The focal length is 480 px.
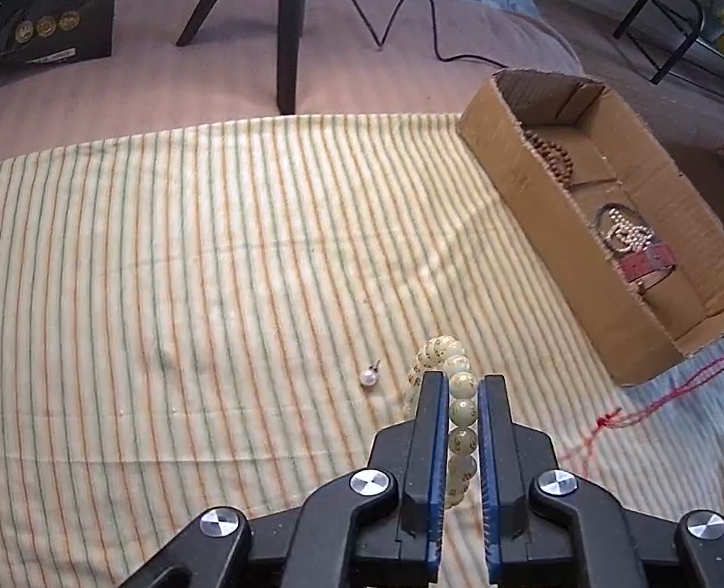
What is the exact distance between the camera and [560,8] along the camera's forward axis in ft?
5.147

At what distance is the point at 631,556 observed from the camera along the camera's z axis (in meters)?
0.056

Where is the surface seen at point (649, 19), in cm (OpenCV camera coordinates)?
(127.8, -128.4, 168.5)

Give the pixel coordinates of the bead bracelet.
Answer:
(457, 398)

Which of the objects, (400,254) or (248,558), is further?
(400,254)

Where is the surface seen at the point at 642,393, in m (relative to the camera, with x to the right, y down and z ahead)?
(0.200, 0.076, 0.304)

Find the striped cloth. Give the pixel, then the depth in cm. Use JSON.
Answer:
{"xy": [104, 319], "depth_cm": 23.2}

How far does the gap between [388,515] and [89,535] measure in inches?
7.23

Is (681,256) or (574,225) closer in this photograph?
(574,225)

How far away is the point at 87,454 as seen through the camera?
0.648ft

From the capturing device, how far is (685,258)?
37.3cm

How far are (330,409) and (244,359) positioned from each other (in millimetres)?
51

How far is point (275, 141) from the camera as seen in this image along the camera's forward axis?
325mm

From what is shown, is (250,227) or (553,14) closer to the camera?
(250,227)

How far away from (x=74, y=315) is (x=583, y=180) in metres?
0.408

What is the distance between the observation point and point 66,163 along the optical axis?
26.6 cm

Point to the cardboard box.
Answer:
(660, 319)

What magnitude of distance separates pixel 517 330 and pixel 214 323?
0.610 feet

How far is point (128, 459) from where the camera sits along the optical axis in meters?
0.203

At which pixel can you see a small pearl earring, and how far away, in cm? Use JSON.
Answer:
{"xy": [367, 377], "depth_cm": 25.4}

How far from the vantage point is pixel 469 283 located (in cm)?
30.8
